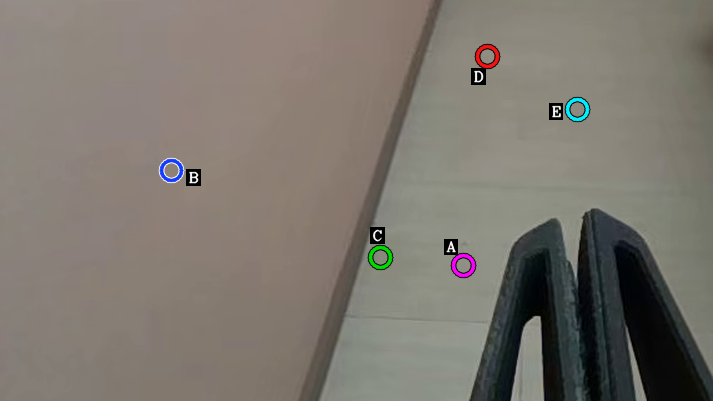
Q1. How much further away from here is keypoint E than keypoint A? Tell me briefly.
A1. Roughly 0.42 m farther from the camera.

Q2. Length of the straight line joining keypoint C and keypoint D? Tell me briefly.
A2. Looks like 0.80 m.

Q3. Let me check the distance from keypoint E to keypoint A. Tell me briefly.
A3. roughly 0.59 m

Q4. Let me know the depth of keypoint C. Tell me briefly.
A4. 1.26 m or so.

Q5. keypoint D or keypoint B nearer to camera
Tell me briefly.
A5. Keypoint B is nearer.

